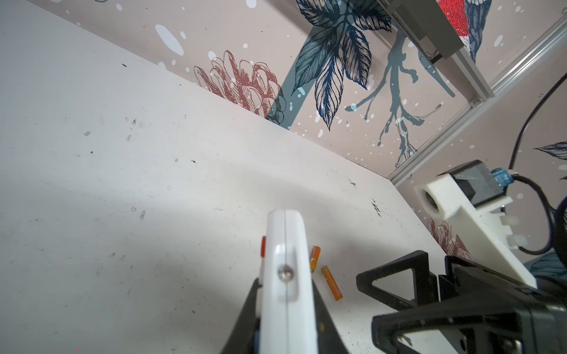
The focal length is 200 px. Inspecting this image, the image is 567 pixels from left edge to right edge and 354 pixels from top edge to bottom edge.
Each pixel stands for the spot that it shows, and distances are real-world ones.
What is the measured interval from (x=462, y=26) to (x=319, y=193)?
608mm

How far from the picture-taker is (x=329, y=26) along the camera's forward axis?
50.1cm

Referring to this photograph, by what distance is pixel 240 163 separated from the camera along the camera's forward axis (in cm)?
36.5

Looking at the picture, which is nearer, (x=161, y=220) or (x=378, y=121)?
(x=161, y=220)

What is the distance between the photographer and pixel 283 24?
0.477m

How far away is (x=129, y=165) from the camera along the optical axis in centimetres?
24.1

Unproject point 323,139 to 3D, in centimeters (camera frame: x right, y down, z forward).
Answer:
(14.6, -11.2, 70.8)

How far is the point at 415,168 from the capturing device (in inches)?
33.14

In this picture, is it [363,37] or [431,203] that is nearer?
[431,203]

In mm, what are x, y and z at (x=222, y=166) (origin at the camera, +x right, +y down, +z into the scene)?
(-99, -10, 332)

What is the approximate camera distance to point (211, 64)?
0.492 meters

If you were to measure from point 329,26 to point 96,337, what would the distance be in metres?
0.630

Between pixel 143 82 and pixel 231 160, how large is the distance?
213mm

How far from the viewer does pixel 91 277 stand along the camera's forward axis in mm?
158

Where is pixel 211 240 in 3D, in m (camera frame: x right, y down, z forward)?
(-0.083, 0.075, 0.235)

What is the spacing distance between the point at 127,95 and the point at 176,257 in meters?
0.271

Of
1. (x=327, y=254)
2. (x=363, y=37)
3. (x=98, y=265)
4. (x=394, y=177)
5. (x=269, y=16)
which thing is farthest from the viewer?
(x=394, y=177)

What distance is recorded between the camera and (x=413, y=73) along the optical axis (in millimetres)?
621

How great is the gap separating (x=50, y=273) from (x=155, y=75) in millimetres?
373

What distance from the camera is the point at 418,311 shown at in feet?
0.423

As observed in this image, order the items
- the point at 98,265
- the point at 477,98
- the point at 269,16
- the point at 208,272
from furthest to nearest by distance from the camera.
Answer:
the point at 477,98 > the point at 269,16 > the point at 208,272 > the point at 98,265

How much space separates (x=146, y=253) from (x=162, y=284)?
0.105ft

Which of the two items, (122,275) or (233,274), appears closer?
(122,275)
